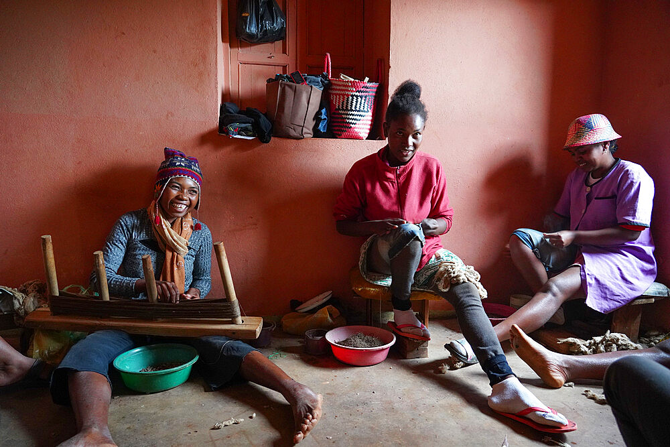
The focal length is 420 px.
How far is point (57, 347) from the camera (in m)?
2.115
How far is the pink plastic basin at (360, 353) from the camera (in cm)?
234.4
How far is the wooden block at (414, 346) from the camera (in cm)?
245.7
